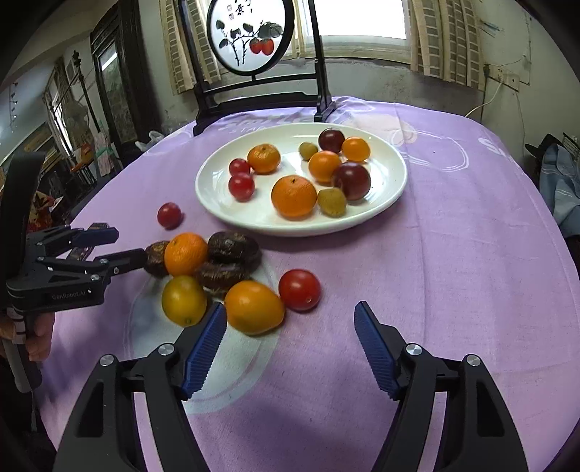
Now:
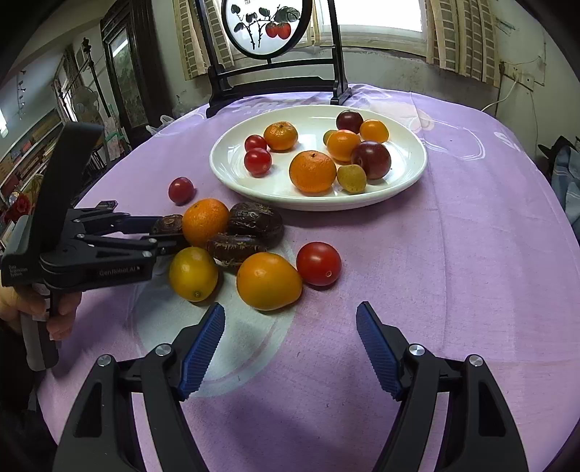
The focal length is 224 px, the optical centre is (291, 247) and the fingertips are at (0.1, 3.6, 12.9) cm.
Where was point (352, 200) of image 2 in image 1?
[332, 225]
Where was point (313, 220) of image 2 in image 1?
[296, 245]
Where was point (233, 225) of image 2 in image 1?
[213, 253]
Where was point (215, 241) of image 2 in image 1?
[202, 271]
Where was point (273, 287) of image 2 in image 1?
[257, 313]
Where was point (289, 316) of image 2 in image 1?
[274, 338]
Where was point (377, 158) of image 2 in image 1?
[357, 179]
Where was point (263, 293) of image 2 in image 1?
[249, 318]
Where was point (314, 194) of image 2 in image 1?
[296, 219]
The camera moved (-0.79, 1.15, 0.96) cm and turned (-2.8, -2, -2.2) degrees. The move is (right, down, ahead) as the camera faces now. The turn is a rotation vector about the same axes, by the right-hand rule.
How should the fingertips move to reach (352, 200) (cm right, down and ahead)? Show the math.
In image 1: (332, 225)
Lens distortion: too large to triangulate
Estimated depth ≈ 15.9 cm
Right of the camera ≈ 4.5 cm
Down from the camera ≈ -3.4 cm
Offset = (right, down, depth) − fingertips = (4.5, -3.4, 15.9) − (0.1, 3.6, 12.9) = (4.4, -7.0, 3.0) cm
Between the fingers? no
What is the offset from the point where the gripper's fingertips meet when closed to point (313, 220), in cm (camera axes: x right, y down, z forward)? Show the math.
In image 1: (296, 245)
Lens distortion: small
Corrected for the turn = (296, 245) rotated by (2.8, 2, 2.2) degrees = (304, 234)
Disparity in y = 234 − 220 = 14 px
Pixels from centre = 234 − 247 = -13 px
Depth = (focal length × move down − pixels from centre × move ahead) ÷ disparity = (224 × 1.15 − (-13) × 0.96) ÷ 14 = (257.6 − (-12.48)) ÷ 14 = 270.08 ÷ 14 = 19.3 cm
Right of the camera = (x − centre x) × depth ÷ focal length = (313 − 291) × 19.3 ÷ 224 = 1.9 cm
Down from the camera = (y − centre y) × depth ÷ focal length = (220 − 247) × 19.3 ÷ 224 = -2.3 cm
Offset = (right, down, depth) − fingertips = (1.9, -2.3, 19.3) − (0.1, 3.6, 12.9) = (1.8, -5.9, 6.4) cm
Between the fingers? no
